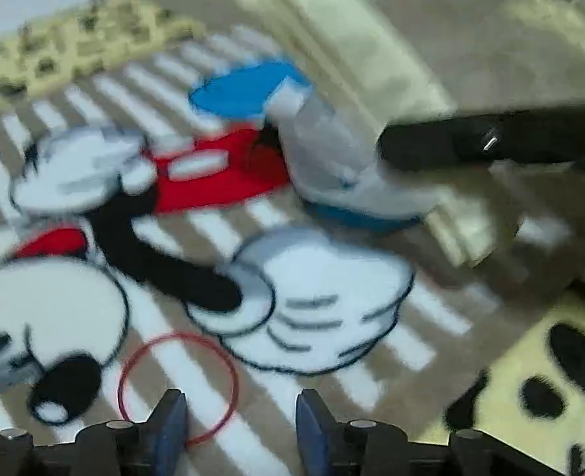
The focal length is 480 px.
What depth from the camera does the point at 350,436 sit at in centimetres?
10.3

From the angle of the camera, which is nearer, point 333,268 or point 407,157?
point 407,157

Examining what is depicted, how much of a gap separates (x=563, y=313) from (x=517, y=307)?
0.024 m

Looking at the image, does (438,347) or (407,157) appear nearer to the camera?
(407,157)

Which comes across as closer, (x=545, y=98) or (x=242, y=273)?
(x=242, y=273)

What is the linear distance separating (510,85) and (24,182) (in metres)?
0.328

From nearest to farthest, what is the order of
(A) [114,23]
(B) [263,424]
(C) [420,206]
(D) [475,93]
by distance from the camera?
1. (B) [263,424]
2. (C) [420,206]
3. (D) [475,93]
4. (A) [114,23]

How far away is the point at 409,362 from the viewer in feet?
0.570

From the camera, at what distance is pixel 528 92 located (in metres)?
0.314

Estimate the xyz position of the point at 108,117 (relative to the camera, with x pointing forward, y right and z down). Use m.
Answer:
(0.282, -0.113, -0.078)

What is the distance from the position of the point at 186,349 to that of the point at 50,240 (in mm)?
91

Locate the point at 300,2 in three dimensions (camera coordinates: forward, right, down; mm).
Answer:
(150, 4, -79)

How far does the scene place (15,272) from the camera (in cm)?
19.2

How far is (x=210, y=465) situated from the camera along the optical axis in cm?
14.2

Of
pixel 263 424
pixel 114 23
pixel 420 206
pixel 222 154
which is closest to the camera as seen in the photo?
pixel 263 424

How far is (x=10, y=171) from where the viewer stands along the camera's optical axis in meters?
0.244

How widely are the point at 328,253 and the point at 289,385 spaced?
6.4cm

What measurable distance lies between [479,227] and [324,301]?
0.067 m

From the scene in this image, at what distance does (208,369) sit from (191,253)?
0.182ft

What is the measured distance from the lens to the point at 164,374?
164 millimetres

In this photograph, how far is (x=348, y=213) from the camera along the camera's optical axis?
20.7cm

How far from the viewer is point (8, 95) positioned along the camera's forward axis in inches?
12.49

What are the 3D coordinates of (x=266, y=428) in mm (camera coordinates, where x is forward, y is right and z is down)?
(153, -8, 63)
